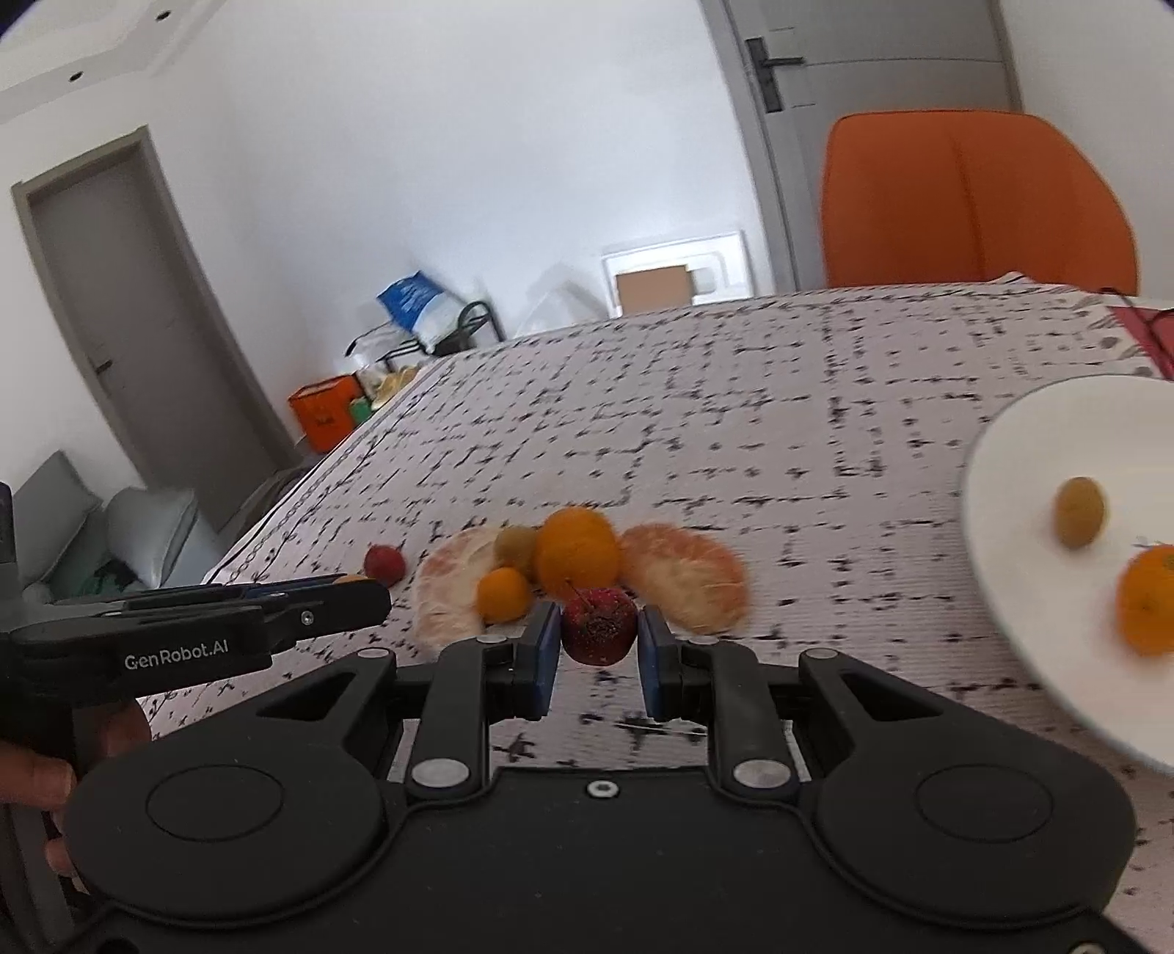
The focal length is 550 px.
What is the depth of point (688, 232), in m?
1.555
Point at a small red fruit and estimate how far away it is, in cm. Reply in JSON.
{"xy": [385, 564], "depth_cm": 28.5}
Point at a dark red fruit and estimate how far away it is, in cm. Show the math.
Position in the image: (601, 617)
Opposite edges: (599, 588), (599, 665)
Apparent size = 665 - 588 = 77 px
Physical size ≈ 1.9 cm
Distance = focal length × physical size / apparent size = 550 × 1.9 / 77 = 13.6 cm
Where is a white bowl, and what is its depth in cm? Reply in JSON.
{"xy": [1017, 571], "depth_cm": 15.1}
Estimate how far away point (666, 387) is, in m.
0.368
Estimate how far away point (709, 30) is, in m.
1.116
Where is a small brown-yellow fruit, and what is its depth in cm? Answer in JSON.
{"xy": [1073, 531], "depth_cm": 15.5}
